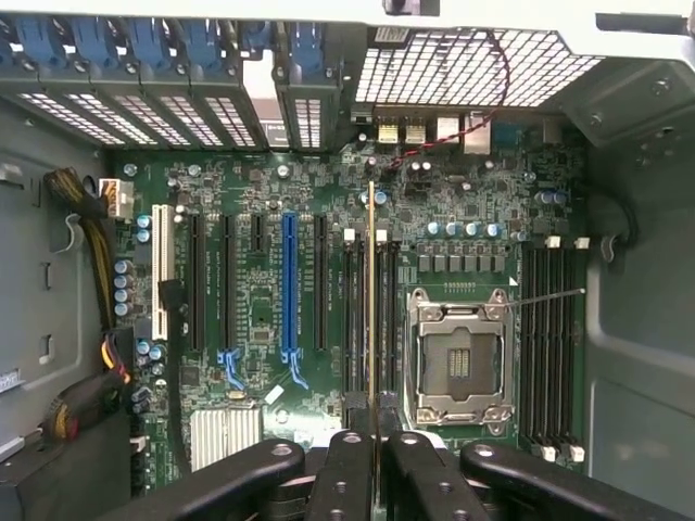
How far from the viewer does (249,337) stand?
0.29 m

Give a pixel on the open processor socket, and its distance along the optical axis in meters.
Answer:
(456, 365), 0.293 meters

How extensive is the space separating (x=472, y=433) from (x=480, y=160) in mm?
187

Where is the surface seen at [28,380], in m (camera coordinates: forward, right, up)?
(0.208, -0.157, -0.057)

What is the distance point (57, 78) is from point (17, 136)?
4.8 cm

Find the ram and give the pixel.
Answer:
(371, 305)

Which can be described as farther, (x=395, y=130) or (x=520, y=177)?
(x=520, y=177)

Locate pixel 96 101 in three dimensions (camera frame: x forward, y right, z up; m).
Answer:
(0.194, -0.115, 0.076)

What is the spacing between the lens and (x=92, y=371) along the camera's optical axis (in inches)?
10.44

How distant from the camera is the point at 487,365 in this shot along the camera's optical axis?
29.5 cm

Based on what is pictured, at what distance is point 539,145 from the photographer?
0.28m

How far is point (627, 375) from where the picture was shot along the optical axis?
26.4 centimetres

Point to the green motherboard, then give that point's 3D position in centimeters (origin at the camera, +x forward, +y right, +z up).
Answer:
(260,315), at (28.7, -5.8, -3.3)

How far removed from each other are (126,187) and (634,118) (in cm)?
29.1

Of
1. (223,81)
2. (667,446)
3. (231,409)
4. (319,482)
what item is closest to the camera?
(319,482)

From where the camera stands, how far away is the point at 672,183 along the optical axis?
0.757ft

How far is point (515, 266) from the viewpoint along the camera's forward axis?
0.975 feet

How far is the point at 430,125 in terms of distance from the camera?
10.92 inches

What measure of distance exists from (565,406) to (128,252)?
1.034 ft

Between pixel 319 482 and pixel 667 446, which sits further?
pixel 667 446
